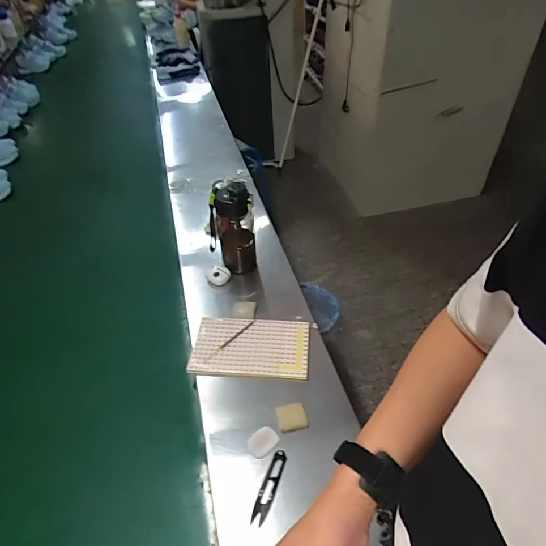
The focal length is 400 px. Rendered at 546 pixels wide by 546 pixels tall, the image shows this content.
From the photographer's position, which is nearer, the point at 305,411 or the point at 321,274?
the point at 305,411

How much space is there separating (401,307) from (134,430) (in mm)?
1365

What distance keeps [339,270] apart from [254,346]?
4.368 feet

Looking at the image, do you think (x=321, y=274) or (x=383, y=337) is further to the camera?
(x=321, y=274)

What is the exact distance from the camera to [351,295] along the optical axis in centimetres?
183.9

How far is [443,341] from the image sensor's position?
1.214 feet

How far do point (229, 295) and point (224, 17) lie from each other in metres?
1.784

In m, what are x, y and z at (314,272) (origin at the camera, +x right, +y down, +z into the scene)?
(0.207, -0.001, 2.025)

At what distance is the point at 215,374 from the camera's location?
0.712m

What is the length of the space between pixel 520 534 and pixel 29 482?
0.784 meters

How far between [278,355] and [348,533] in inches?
16.54

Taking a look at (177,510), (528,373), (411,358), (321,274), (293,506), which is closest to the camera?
(528,373)

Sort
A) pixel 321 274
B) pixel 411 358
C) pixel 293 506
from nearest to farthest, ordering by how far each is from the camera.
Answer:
pixel 411 358 < pixel 293 506 < pixel 321 274

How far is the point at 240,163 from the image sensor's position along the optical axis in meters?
1.249

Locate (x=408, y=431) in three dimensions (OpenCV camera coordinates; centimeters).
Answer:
(11.6, 13.6, 34.5)

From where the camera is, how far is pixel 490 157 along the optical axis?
7.356 ft

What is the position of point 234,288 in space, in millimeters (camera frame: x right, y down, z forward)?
(-84, 33, 877)

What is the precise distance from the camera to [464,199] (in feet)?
7.664

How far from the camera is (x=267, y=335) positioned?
75.3 cm

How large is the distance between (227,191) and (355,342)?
1057 mm

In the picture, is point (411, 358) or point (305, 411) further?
point (305, 411)

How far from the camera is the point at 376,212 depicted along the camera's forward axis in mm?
2344

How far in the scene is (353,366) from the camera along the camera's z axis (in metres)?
1.566
